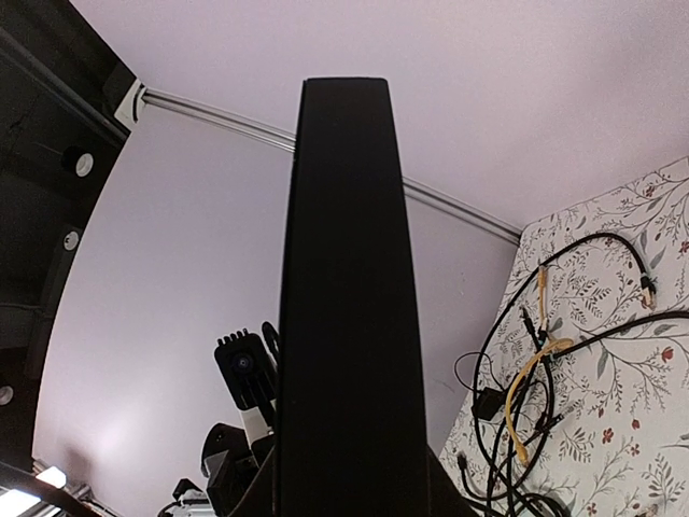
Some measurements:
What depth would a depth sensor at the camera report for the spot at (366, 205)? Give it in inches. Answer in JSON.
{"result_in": 3.1}

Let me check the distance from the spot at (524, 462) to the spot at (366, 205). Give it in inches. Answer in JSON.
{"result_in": 18.4}

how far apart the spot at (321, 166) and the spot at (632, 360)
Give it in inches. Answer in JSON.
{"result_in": 15.8}

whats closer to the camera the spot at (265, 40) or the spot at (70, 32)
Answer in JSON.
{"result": "spot at (265, 40)"}

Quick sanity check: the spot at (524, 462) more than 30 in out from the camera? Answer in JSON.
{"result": false}

